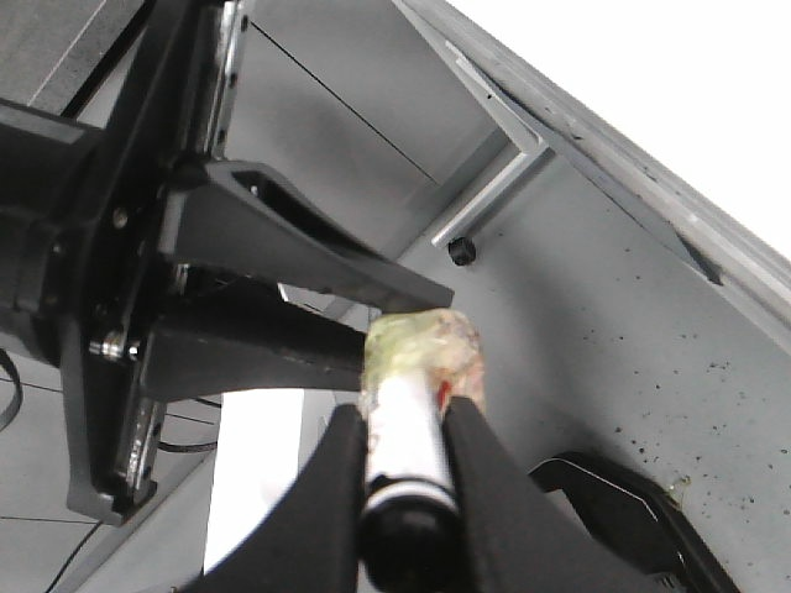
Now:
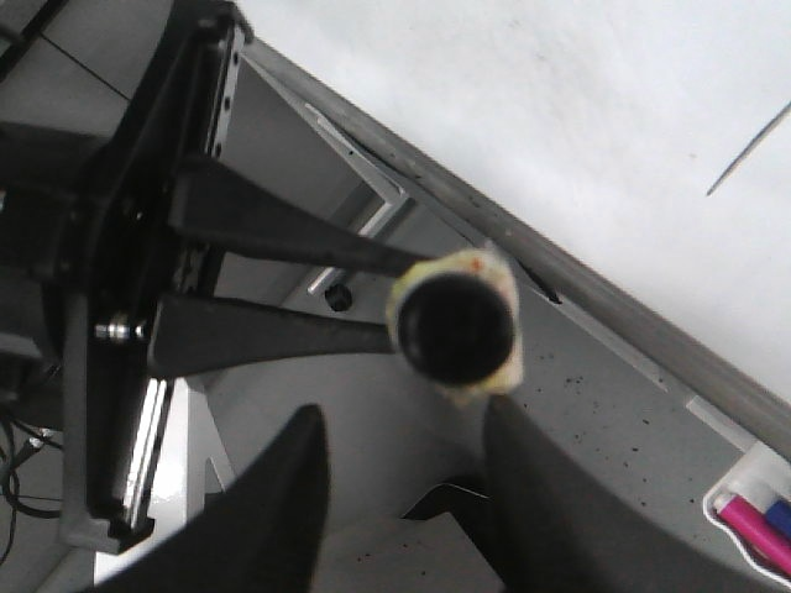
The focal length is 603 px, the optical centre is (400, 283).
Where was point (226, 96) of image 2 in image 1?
moved
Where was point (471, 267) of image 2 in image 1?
moved
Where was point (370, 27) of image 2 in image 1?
out of view
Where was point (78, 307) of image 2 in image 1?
moved
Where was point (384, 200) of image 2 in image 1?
[520, 150]
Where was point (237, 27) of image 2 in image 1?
moved
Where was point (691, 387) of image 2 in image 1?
out of view
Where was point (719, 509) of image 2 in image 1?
out of view
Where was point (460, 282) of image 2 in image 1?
moved
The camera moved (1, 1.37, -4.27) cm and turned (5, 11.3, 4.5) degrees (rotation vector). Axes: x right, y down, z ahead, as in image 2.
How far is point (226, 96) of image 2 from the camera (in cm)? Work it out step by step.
Same point in image 1: it moved, so can't triangulate
Depth by eye ≈ 18.8 cm
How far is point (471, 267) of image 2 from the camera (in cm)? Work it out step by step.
Same point in image 1: it moved, so can't triangulate
Depth by eye ≈ 12.7 cm
